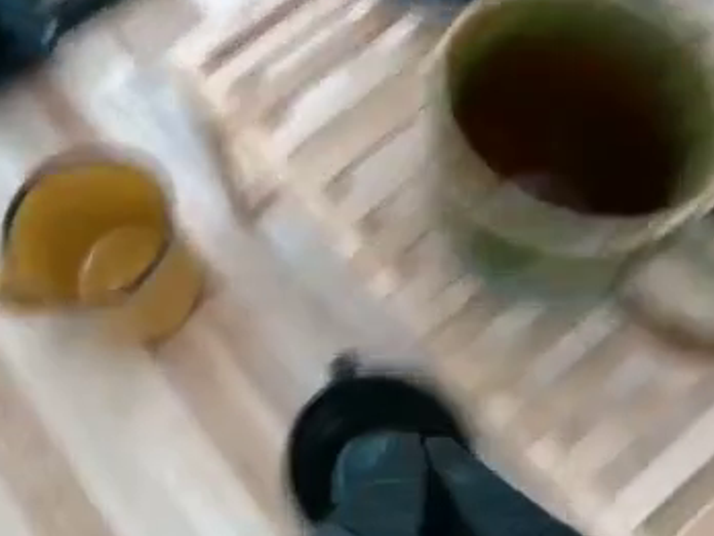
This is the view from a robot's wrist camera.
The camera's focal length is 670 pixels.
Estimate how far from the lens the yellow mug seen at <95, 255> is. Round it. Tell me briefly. Roughly 0.50m from the viewpoint.
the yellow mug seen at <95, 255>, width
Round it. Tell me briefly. Approximately 0.13m.
